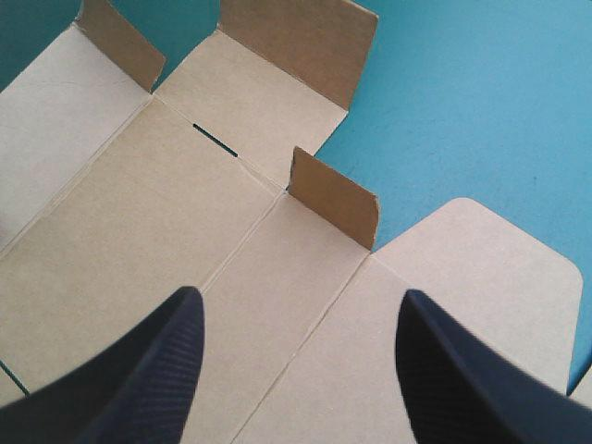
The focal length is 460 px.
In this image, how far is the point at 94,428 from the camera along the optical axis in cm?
6.1

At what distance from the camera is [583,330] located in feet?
1.232

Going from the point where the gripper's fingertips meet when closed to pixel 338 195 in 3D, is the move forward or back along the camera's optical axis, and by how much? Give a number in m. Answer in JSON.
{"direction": "forward", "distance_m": 0.249}

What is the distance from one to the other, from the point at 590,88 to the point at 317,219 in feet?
0.968

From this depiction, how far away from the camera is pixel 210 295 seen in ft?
1.344

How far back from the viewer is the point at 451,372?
0.085 m

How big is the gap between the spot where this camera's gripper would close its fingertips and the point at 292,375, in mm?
284

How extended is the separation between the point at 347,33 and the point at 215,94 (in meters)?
0.151

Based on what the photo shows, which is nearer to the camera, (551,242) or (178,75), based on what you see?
(551,242)

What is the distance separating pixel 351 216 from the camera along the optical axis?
38.5cm

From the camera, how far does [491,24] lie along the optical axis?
1.579 feet

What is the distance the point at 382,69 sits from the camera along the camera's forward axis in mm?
475

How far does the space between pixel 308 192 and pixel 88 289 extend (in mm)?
219

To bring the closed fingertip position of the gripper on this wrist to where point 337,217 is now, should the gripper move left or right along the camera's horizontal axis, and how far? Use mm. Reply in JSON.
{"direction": "right", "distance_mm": 36}

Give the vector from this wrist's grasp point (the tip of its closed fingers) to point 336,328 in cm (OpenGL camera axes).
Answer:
(3.4, -7.8, -27.0)

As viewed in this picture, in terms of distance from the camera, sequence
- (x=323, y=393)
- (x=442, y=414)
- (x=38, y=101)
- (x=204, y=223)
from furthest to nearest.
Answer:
(x=38, y=101) > (x=204, y=223) > (x=323, y=393) > (x=442, y=414)

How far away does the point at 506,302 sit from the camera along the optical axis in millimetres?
389

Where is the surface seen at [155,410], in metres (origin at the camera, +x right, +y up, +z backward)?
(-0.026, -0.039, -0.086)

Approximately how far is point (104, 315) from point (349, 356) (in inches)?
8.59

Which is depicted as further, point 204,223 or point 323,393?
point 204,223

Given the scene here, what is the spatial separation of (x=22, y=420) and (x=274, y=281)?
0.350 meters

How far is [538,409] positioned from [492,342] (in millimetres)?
345

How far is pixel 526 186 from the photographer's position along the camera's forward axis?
0.420m

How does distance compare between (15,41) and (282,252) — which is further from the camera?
(15,41)

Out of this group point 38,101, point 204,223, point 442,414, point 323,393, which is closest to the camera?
point 442,414

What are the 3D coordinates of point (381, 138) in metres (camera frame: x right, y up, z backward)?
(0.085, 0.061, -0.449)

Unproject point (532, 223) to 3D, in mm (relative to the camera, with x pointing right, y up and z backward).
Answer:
(210, -20, -409)
